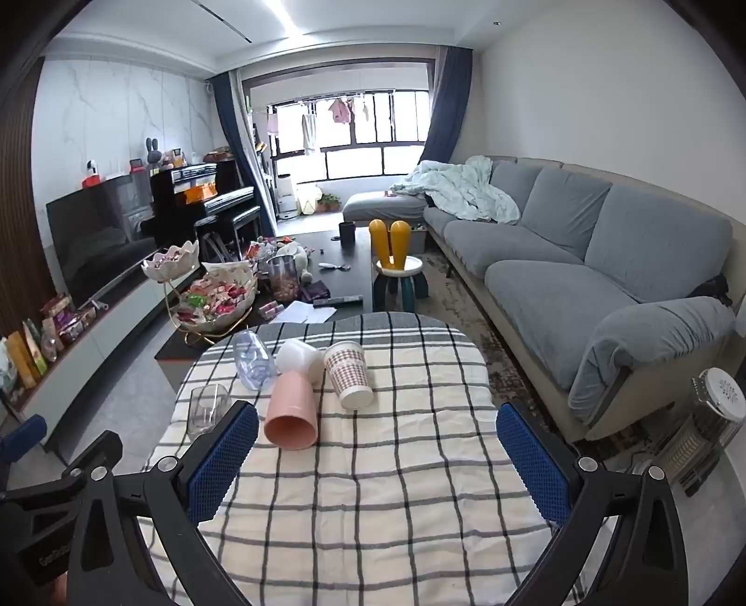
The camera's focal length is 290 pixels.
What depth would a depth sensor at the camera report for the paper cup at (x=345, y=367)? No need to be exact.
0.41 m
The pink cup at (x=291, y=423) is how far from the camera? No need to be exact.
0.37 m
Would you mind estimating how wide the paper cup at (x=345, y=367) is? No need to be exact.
0.05 m
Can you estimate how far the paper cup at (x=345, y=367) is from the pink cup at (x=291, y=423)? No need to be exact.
0.11 m
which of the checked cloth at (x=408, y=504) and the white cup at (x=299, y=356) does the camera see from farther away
The white cup
